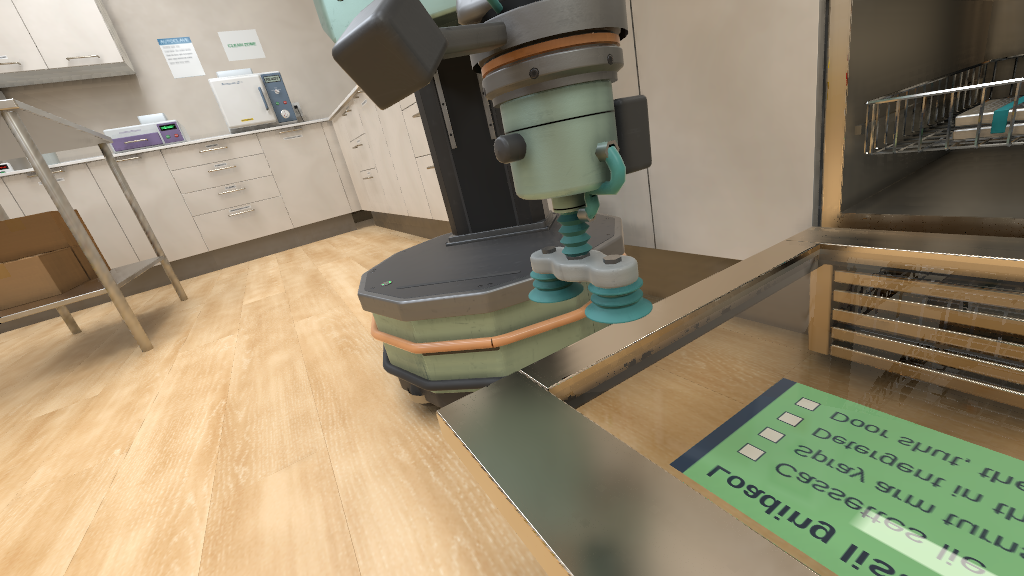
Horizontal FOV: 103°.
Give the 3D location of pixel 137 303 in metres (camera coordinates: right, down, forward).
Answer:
(-2.363, 0.098, 2.595)

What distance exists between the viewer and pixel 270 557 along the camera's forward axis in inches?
22.07

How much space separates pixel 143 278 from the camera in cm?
296.2

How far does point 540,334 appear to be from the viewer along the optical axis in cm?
67.0

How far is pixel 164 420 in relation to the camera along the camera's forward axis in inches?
39.76

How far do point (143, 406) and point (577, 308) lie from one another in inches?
48.16

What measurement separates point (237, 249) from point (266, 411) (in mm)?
2837

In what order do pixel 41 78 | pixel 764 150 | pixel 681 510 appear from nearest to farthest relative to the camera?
pixel 681 510 < pixel 764 150 < pixel 41 78

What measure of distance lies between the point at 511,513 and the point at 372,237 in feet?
9.874

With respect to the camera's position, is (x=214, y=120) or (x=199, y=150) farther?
(x=214, y=120)

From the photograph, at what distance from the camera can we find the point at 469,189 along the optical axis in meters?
0.903

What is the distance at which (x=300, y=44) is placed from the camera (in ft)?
11.983

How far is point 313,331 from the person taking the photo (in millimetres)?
1381

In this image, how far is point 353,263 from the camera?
2.293 meters

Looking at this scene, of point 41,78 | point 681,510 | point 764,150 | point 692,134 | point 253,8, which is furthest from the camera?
point 253,8

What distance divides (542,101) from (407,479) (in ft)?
2.063

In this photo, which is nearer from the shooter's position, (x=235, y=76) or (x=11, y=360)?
(x=11, y=360)

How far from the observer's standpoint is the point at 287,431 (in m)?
0.844

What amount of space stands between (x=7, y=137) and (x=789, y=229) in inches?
102.38

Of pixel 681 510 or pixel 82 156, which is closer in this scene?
pixel 681 510

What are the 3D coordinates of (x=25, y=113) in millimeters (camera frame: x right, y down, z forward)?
(-1600, -574, 1352)

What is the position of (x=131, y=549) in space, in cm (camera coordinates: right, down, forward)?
(-58.4, 40.1, 63.1)

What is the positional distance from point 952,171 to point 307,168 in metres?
3.617
